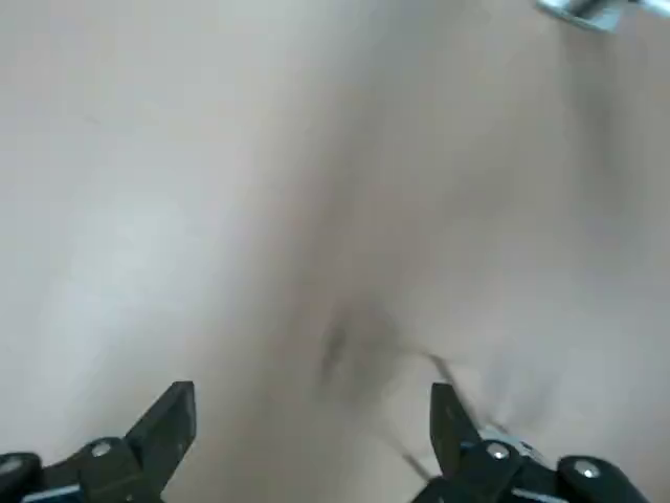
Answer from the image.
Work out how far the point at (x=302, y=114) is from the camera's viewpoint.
about 40.6 cm

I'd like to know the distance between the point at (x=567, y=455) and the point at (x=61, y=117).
about 64.8 cm

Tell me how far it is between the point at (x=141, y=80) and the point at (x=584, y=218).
about 47.6 cm

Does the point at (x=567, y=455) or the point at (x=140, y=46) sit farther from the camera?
the point at (x=567, y=455)

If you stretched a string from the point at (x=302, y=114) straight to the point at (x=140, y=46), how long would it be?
about 16.9 cm

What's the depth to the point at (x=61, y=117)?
about 39.6 cm

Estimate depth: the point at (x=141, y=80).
about 39.6 cm

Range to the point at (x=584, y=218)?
about 43.1 cm

